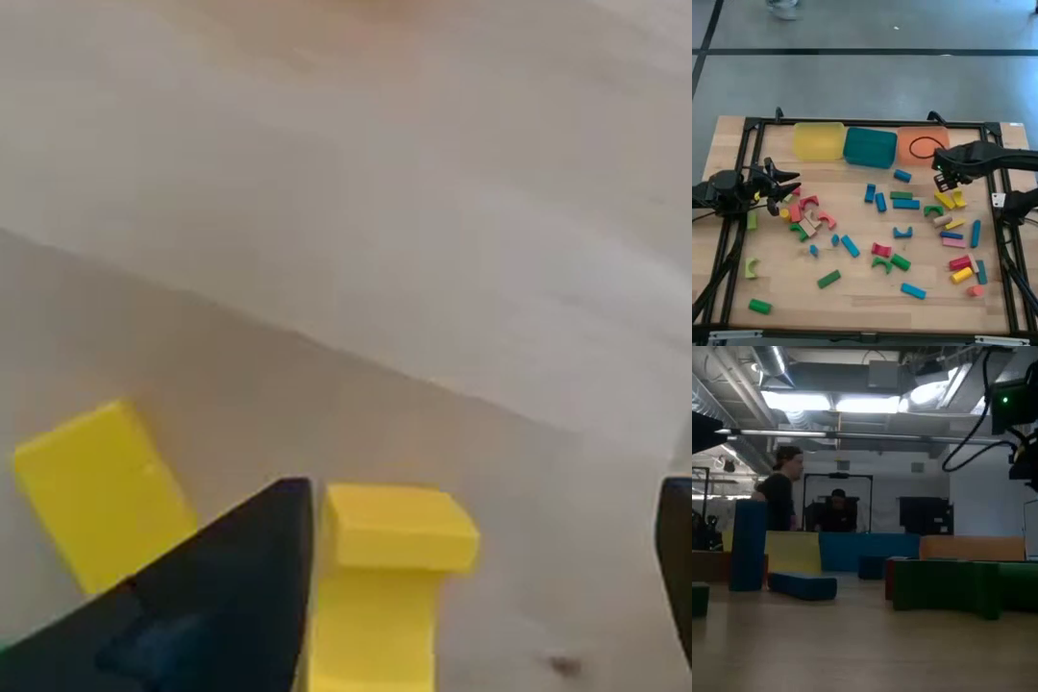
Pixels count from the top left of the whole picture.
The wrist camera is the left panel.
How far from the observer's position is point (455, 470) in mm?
192

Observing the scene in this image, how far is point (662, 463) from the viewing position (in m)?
0.20

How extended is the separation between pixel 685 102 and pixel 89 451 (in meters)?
0.15

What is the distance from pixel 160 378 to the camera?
7.19 inches

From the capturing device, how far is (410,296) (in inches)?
7.32

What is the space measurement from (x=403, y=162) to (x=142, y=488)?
89 mm

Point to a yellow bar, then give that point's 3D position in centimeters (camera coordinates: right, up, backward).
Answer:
(104, 495), at (-4.8, -3.1, -17.0)

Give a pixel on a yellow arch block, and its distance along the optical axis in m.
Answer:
(378, 635), 0.180 m

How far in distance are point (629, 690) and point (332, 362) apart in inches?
4.57

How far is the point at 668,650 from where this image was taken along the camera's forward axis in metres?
0.20

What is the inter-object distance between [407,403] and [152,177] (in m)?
0.07

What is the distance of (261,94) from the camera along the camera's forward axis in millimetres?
178

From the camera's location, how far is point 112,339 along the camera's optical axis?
7.11 inches

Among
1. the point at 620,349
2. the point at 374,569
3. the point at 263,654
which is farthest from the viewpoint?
the point at 620,349

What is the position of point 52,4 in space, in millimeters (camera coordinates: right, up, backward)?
(-58, 68, -172)

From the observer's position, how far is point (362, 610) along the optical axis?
0.584 feet

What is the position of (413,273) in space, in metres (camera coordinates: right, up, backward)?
(0.015, 0.016, -0.185)

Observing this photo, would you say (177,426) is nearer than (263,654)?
No

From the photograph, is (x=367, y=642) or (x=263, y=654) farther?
(x=367, y=642)
